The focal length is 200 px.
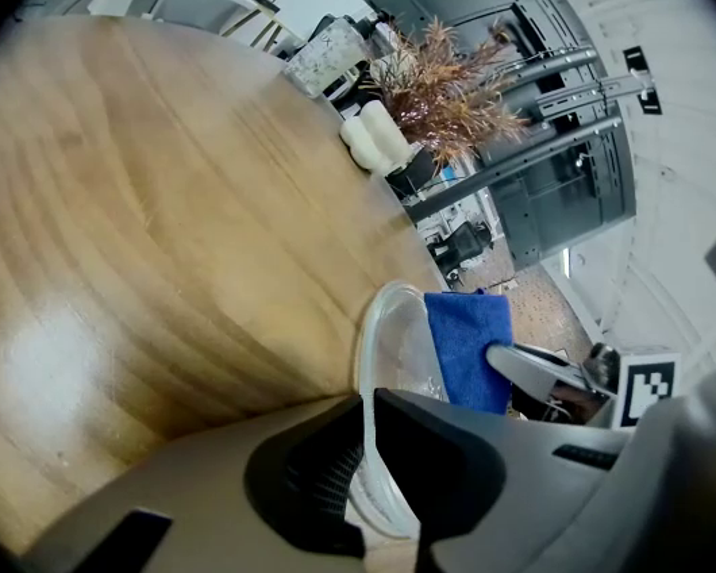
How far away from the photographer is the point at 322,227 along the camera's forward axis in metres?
0.152

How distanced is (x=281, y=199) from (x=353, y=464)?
162 mm

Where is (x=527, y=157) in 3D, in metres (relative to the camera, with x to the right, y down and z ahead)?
(0.457, -0.363, 0.407)

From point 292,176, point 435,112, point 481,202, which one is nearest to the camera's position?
point 292,176

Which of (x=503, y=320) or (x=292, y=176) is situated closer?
(x=292, y=176)

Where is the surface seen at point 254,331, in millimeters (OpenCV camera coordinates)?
(-44, 19, 81)

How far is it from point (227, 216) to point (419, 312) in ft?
0.657

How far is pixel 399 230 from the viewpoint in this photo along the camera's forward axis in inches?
12.97

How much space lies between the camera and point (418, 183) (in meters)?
2.087

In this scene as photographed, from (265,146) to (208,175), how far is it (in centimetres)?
6.5

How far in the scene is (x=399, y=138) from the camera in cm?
26.1

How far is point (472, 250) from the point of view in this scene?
84.55 inches

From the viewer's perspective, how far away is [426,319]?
23.3 centimetres

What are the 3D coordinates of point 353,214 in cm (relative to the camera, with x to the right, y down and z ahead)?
(-0.5, -7.6, 20.7)

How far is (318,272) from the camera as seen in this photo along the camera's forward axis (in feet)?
0.426

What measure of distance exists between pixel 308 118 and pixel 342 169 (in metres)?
0.083

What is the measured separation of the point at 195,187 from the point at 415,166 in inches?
87.36

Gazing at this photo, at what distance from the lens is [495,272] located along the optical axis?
4.045 m

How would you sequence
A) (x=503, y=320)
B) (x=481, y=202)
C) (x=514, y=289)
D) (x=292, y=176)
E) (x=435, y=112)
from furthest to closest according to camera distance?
(x=514, y=289) > (x=481, y=202) > (x=435, y=112) > (x=503, y=320) > (x=292, y=176)

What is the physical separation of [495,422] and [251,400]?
0.311 feet

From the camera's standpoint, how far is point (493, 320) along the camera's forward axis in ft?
0.586

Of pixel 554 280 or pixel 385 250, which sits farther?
pixel 554 280

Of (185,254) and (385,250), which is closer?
(185,254)
